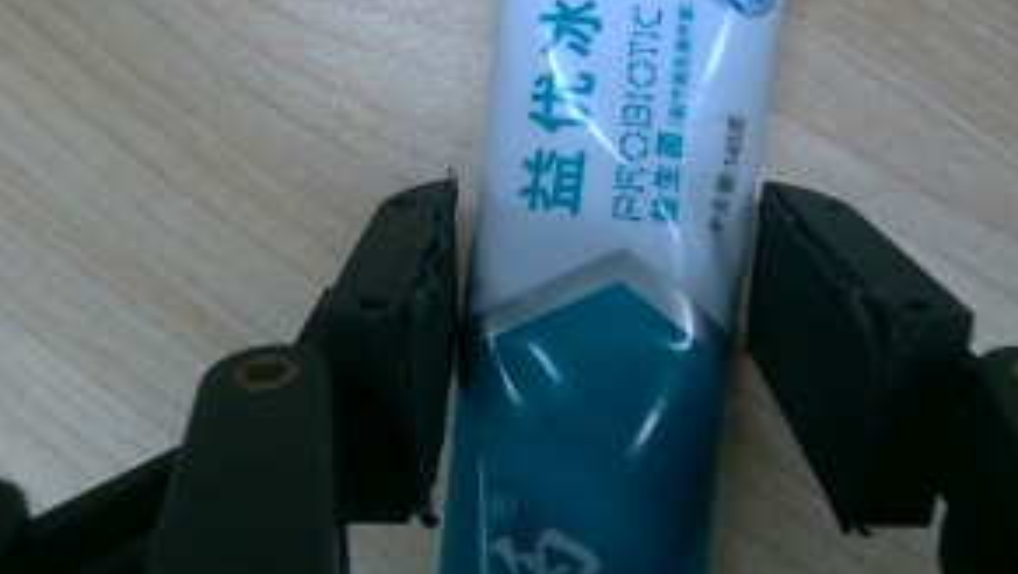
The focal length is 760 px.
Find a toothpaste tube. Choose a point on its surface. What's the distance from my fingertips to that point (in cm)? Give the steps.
Where the fingertips would meet: at (601, 236), depth ~ 11.2 cm
Toothpaste tube: at (624, 229), depth ~ 9.5 cm
Forward = object depth - fingertip depth = 9.5 - 11.2 = -1.7 cm
Right of the fingertips ~ 0.2 cm
Down from the fingertips ~ -0.2 cm
Straight-line distance = sqrt(forward**2 + right**2 + down**2) = sqrt((-1.7)**2 + 0.2**2 + (-0.2)**2) = 1.7 cm
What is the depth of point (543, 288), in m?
0.09
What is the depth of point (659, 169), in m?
0.10
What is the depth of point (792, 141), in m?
0.11
